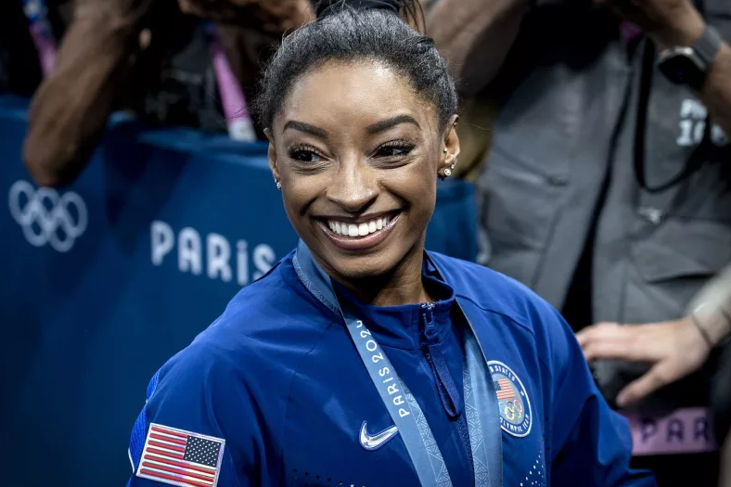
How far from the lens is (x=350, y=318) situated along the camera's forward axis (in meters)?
1.36

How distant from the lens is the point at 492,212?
228 centimetres

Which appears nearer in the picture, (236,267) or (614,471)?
(614,471)

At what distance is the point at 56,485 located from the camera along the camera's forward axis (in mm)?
3023

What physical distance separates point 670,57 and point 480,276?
0.67 meters

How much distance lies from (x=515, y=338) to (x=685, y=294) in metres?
0.77

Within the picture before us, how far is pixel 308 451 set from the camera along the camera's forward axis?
127 cm

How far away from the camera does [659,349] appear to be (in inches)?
80.1

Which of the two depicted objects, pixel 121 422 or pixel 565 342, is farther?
pixel 121 422

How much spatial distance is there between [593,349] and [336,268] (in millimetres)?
828

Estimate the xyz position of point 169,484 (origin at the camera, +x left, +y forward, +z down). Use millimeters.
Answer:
(232, 1256, 286)

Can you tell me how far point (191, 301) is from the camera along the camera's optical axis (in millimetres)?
2570

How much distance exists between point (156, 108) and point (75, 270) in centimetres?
49

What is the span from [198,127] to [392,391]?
65.8 inches

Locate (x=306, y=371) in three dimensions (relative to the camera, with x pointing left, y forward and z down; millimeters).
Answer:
(73, 1311, 158)

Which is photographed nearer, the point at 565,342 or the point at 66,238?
the point at 565,342

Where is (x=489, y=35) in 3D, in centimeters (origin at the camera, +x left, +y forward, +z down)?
(-26, 219, -43)

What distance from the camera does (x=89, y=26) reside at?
2.62 m

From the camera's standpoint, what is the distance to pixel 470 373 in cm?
138

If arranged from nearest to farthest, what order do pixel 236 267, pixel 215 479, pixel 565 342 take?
pixel 215 479, pixel 565 342, pixel 236 267

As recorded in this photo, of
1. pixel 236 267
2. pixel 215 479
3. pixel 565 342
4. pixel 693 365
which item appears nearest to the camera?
pixel 215 479

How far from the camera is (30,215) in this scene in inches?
119

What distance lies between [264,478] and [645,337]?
1020 mm
